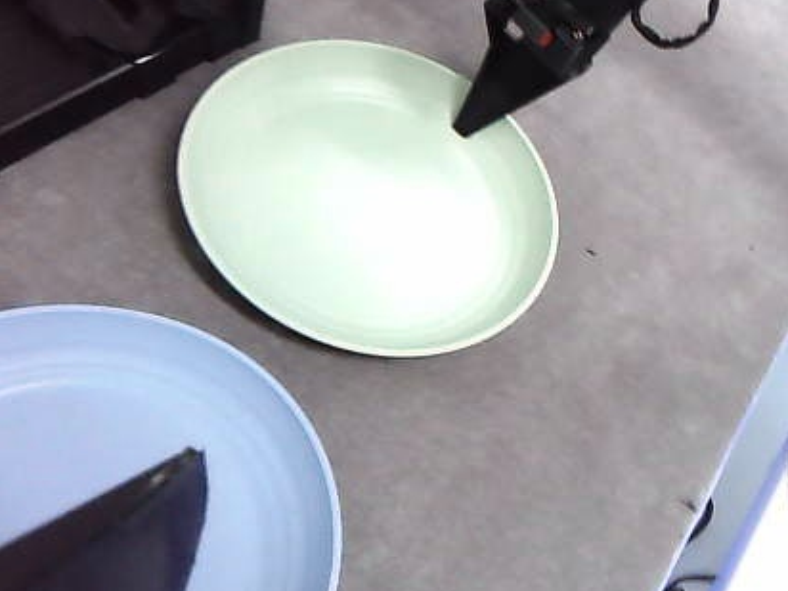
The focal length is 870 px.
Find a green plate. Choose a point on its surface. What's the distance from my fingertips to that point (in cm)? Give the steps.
Where the fingertips would meet: at (499, 473), depth ≈ 13.3 cm
Green plate: at (394, 238), depth ≈ 47.3 cm
Ahead = object depth − fingertip depth = 47.3 − 13.3 = 34.0 cm
Right of the fingertips ≈ -5.7 cm
Down from the fingertips ≈ -6.0 cm
Distance = √(ahead² + right² + down²) = √(34.0² + (-5.7)² + (-6.0)²) = 35.0 cm
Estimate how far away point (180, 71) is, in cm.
48.7
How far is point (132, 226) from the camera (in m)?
0.424
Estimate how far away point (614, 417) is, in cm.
45.6
